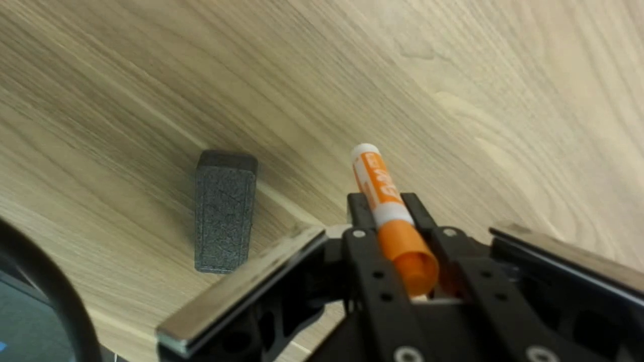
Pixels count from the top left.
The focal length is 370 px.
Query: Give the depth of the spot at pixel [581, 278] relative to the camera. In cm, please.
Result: 10.3 cm.
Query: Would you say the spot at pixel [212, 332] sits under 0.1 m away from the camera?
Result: Yes.
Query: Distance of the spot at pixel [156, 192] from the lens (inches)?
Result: 14.0 in.
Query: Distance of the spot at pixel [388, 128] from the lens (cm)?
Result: 33.4 cm.
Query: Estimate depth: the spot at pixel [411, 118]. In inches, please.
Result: 13.0 in.
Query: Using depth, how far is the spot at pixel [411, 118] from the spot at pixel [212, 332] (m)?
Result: 0.282 m.
